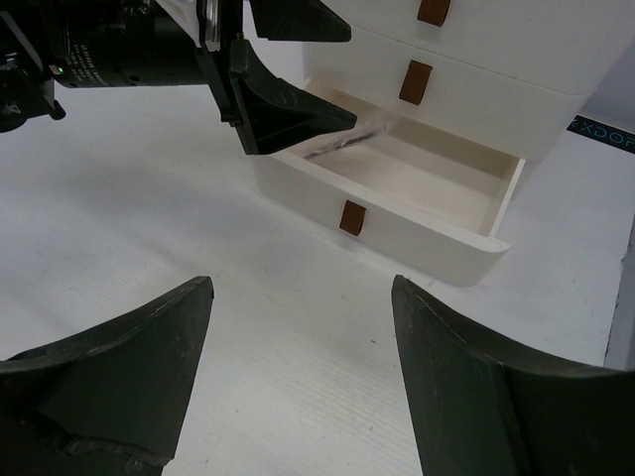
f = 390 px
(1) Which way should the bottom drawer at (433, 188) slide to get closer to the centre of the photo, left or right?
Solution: Left
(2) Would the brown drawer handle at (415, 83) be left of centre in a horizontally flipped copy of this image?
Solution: Yes
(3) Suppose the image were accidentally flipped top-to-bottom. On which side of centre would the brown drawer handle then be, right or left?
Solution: Right
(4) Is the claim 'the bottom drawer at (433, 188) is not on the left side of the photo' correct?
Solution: Yes
